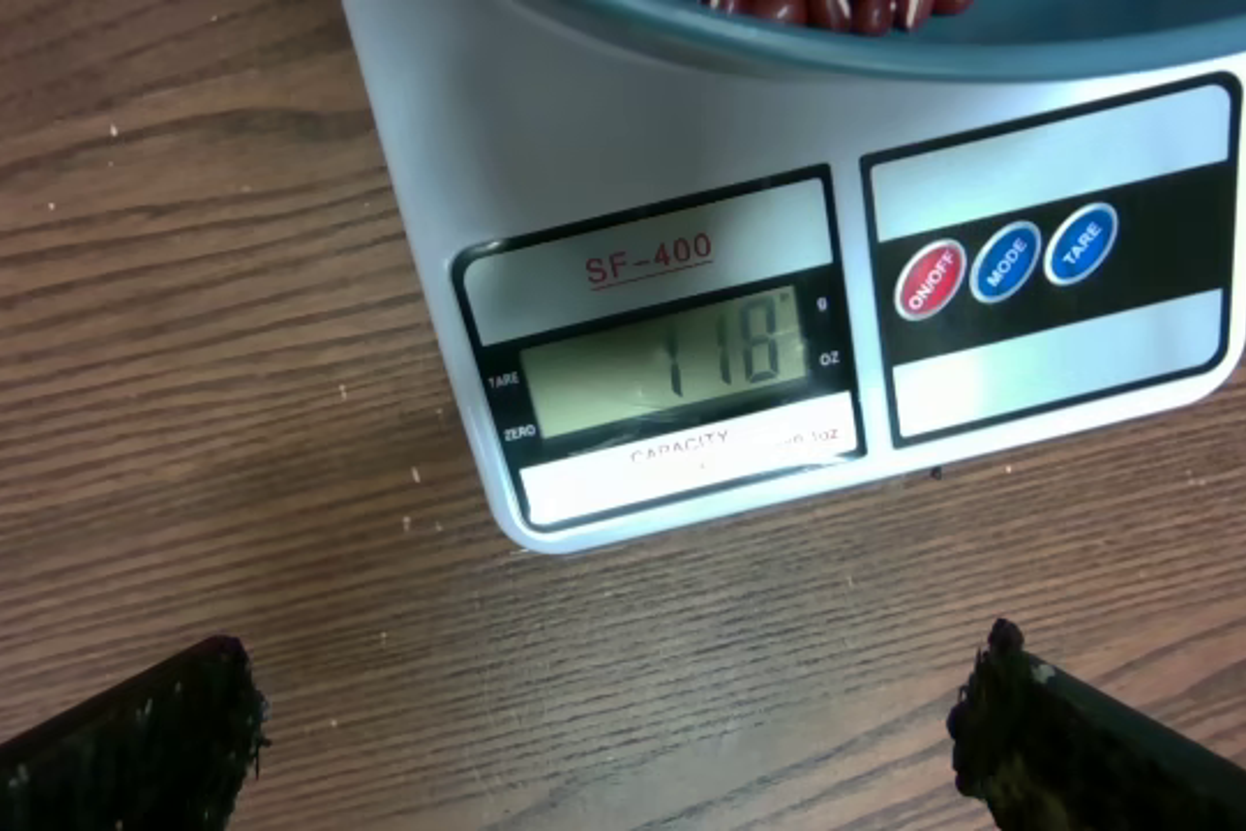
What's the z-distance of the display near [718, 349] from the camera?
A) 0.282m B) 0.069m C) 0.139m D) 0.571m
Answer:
C) 0.139m
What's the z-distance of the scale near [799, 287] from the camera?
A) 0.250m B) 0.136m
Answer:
B) 0.136m
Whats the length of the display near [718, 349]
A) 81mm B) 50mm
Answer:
B) 50mm
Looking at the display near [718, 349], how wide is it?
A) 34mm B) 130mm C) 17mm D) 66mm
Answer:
C) 17mm
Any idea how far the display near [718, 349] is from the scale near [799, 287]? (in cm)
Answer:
1.8cm
